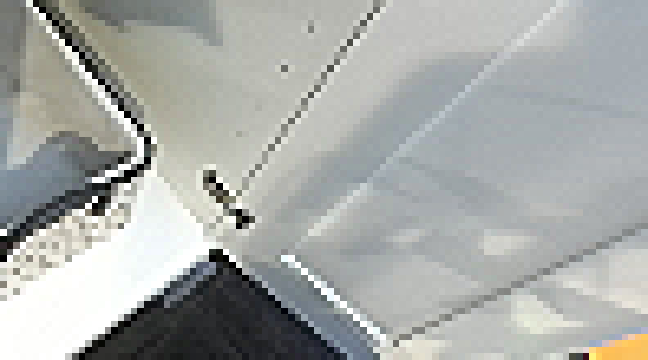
farther from viewpoint the spot at (x=572, y=16) vs the spot at (x=553, y=317) - The spot at (x=553, y=317).
closest between the spot at (x=278, y=304) and the spot at (x=16, y=29) - The spot at (x=16, y=29).
viewer distance to the spot at (x=193, y=225) - 33.3in.
distance between the spot at (x=278, y=304) and the spot at (x=199, y=147) - 13.5in.
the spot at (x=199, y=147)/the spot at (x=487, y=55) farther from lens - The spot at (x=199, y=147).
